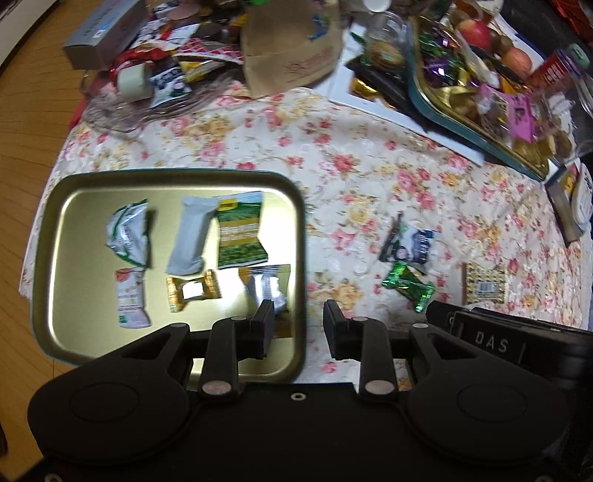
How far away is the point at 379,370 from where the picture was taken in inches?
2.65

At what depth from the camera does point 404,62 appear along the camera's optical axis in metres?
0.28

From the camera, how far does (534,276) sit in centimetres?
30.4

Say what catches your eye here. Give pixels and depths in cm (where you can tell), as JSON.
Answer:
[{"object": "gold tray", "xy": [55, 237]}, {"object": "floral tablecloth", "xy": [352, 155], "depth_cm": 29.8}, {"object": "brown paper bag", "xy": [292, 48], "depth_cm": 25.1}, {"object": "grey box", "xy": [103, 33]}]

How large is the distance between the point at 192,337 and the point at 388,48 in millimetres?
381

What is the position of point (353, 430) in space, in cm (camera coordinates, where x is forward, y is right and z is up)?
(4.7, 1.1, -3.9)

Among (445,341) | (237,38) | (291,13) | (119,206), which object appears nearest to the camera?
(445,341)

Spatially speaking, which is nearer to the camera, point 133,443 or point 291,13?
point 133,443

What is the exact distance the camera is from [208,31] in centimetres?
27.4

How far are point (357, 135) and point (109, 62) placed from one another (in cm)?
34.9

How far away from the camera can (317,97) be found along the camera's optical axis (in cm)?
28.8

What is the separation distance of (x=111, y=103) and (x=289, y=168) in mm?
247

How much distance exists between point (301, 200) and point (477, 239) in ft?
0.75

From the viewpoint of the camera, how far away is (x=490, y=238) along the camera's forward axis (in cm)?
30.4

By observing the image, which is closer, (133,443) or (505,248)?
(133,443)

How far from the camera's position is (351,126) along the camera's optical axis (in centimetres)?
28.3

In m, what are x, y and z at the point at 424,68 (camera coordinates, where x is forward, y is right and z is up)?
(0.254, 0.147, 0.203)

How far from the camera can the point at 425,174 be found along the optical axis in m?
0.31
